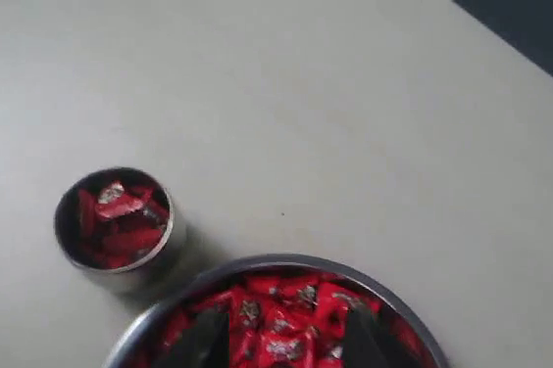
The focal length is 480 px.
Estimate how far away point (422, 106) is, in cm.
41.4
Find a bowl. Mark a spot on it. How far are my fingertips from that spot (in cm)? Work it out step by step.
Where the fingertips would meet: pixel (288, 342), depth ≈ 12.0 cm
Bowl: pixel (133, 276), depth ≈ 28.7 cm
Ahead = object depth - fingertip depth = 28.7 - 12.0 = 16.7 cm
Right of the fingertips ≈ -9.2 cm
Down from the fingertips ≈ 0.5 cm
Distance = √(ahead² + right² + down²) = √(16.7² + (-9.2)² + 0.5²) = 19.1 cm
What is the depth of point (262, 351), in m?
0.315
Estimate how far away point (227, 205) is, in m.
0.369
